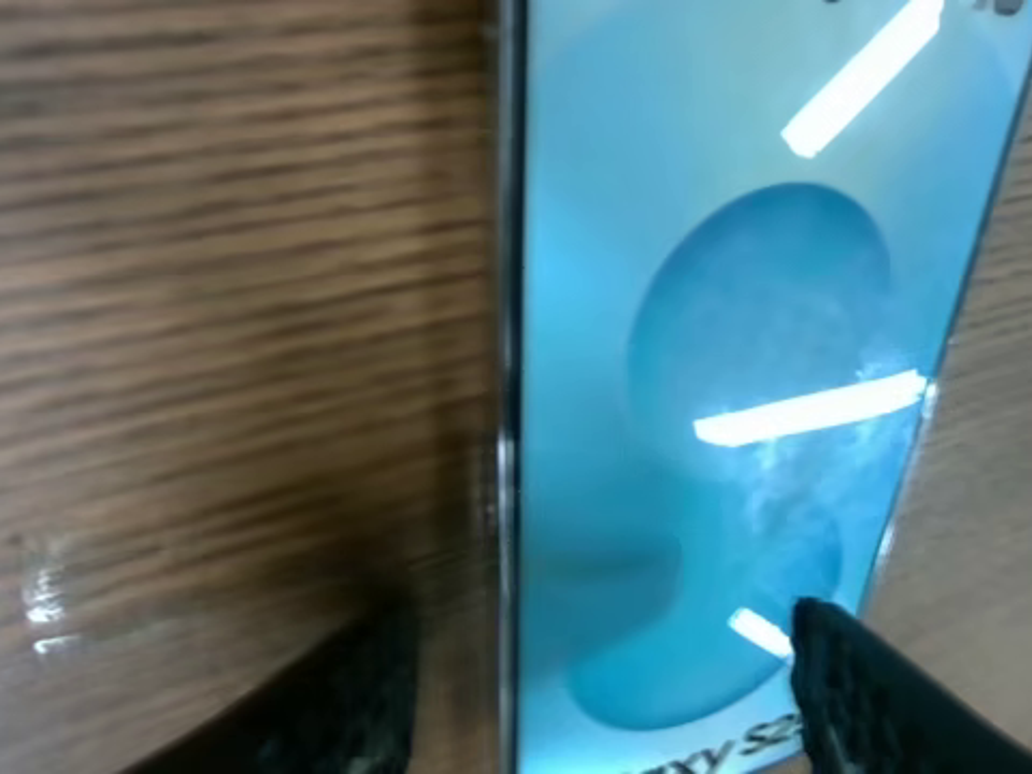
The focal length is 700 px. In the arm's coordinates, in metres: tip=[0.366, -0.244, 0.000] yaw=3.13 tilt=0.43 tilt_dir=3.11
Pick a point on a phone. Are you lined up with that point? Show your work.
Phone: pixel (755, 142)
Spot straight below the gripper: (591, 605)
Offset right in the image ~ 0.019 m
Offset up in the image ~ 0.063 m
Image right, in the arm's axes = (cos(yaw), sin(yaw)) = (cos(3.13), sin(3.13)) = (-1.000, 0.012)
Image up, in the arm's axes = (-sin(yaw), cos(yaw)) = (-0.012, -1.000)
Move = offset right * image right + offset up * image up = 0.019 * (-1.000, 0.012) + 0.063 * (-0.012, -1.000) = (-0.020, -0.063) m
Goal = tip + move = (0.366, -0.244) + (-0.020, -0.063) = (0.346, -0.307) m
Distance to move = sqrt((-0.020)**2 + (-0.063)**2) = 0.066 m
Lined up (within 0.02 m)? 0.066 >= 0.02, so no
